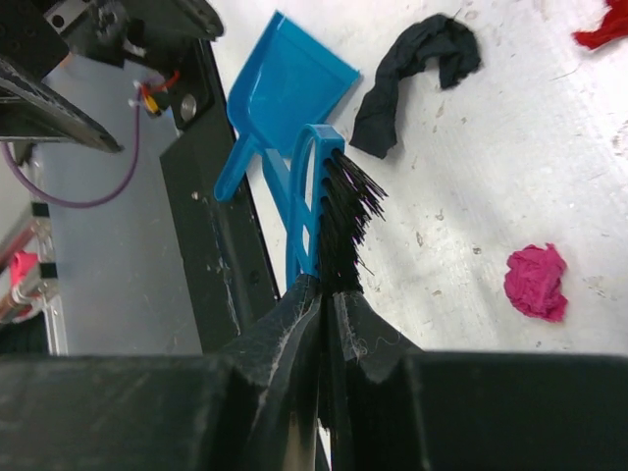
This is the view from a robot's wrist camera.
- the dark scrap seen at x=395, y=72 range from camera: 32 centimeters.
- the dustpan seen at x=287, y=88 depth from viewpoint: 42 centimeters.
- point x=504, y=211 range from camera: 28 centimeters.
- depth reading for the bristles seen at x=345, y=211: 12 centimeters.
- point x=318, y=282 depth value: 13 centimeters.
